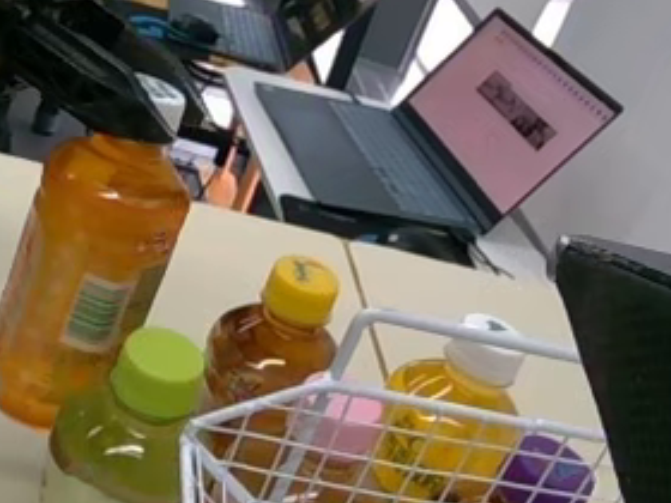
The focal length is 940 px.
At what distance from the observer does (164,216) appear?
37.5cm

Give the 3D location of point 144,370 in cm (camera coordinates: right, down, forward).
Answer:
(-6.9, 4.3, 33.5)

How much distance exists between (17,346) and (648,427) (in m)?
0.34

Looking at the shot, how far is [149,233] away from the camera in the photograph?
373 millimetres

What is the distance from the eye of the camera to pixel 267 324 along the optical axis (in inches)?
15.23

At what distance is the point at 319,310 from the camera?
0.38 metres

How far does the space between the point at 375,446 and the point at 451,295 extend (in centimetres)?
47.1

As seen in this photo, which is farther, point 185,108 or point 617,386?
point 185,108

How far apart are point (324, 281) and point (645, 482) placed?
0.975ft

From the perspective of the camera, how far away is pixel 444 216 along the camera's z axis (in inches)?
43.13

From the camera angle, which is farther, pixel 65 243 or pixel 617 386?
pixel 65 243

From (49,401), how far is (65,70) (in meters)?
0.15

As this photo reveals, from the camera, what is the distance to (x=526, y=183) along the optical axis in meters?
1.14

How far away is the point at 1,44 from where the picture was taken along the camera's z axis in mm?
350

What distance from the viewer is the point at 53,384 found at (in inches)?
15.81

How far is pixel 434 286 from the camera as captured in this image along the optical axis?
2.715 feet

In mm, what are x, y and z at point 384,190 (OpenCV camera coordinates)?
(53, -70, 1098)

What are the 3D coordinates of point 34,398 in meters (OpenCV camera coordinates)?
(-0.132, 0.066, 0.403)

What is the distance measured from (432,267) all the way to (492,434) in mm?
466

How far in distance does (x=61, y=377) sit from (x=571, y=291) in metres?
0.33
